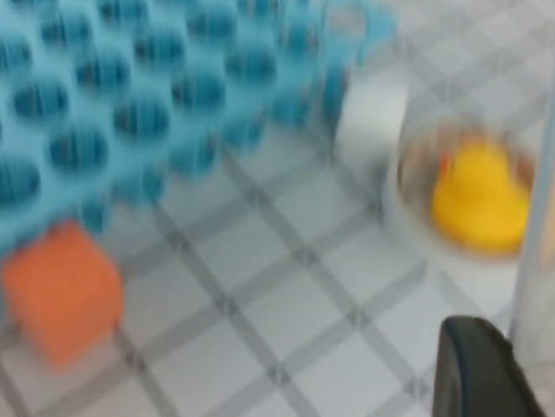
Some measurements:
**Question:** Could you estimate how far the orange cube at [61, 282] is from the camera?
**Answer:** The orange cube at [61, 282] sits about 307 millimetres away.

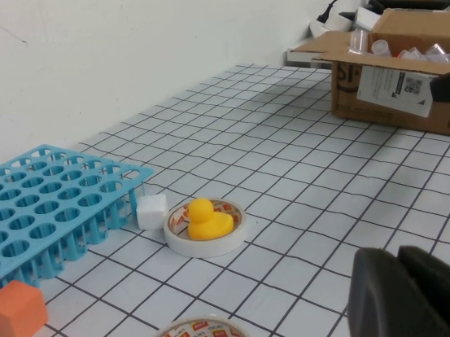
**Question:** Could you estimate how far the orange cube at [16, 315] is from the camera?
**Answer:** The orange cube at [16, 315] sits about 413 millimetres away.

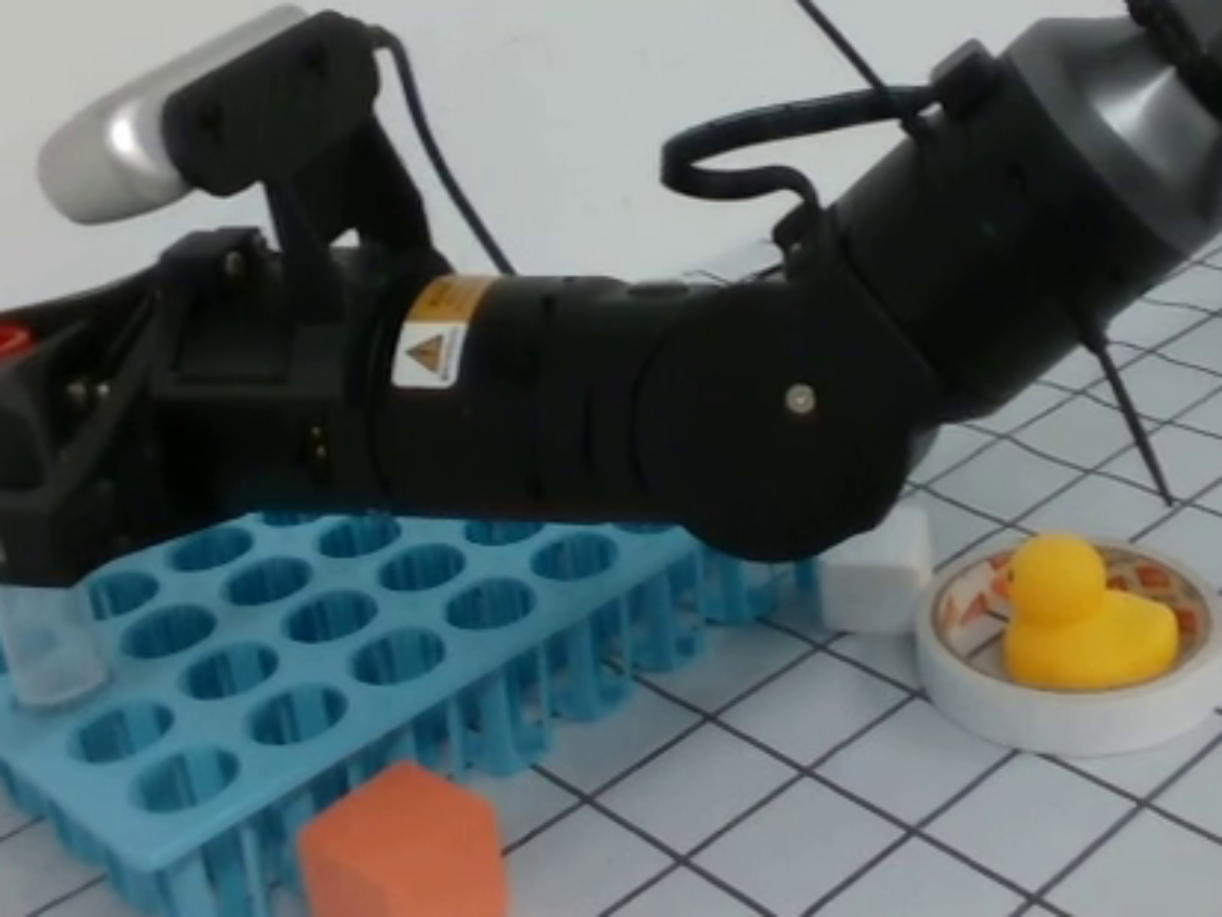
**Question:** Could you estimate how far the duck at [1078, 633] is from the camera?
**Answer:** The duck at [1078, 633] sits about 520 millimetres away.

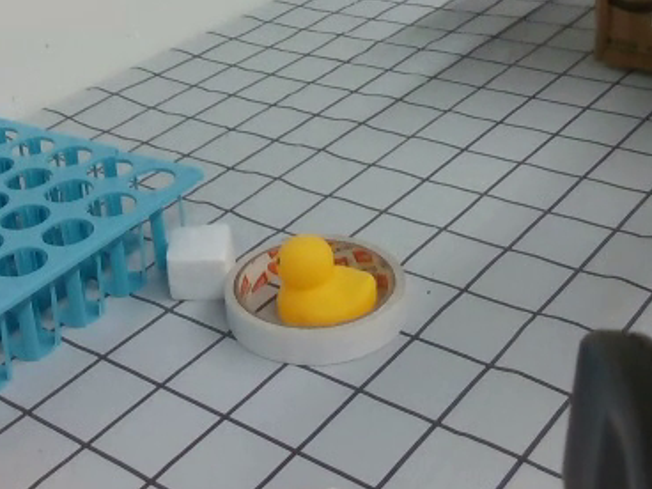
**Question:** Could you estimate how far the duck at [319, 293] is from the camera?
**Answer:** The duck at [319, 293] sits about 527 millimetres away.

